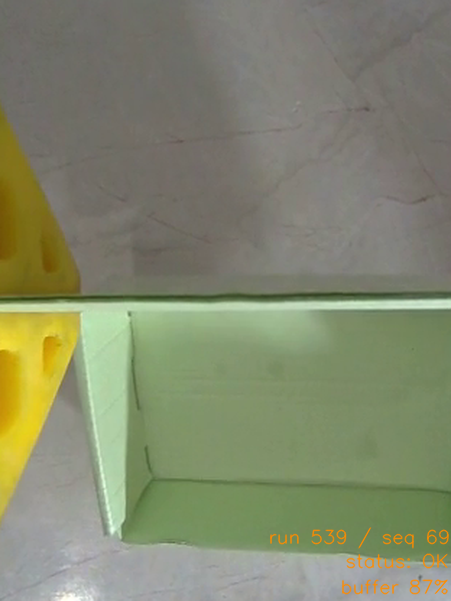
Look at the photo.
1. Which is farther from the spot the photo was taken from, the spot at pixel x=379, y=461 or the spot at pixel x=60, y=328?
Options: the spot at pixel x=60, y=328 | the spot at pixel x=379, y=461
the spot at pixel x=379, y=461
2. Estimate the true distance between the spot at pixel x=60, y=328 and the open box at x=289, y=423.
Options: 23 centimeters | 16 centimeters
16 centimeters
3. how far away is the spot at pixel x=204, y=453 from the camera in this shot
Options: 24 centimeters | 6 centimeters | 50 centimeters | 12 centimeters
24 centimeters
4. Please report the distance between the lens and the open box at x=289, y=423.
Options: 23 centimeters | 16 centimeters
23 centimeters
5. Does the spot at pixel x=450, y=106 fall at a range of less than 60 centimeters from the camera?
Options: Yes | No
Yes
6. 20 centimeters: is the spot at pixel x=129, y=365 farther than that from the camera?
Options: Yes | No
Yes
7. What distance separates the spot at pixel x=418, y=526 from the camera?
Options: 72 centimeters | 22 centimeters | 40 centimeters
22 centimeters
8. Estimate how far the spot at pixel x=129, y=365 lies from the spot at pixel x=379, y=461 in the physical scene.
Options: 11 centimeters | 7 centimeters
11 centimeters
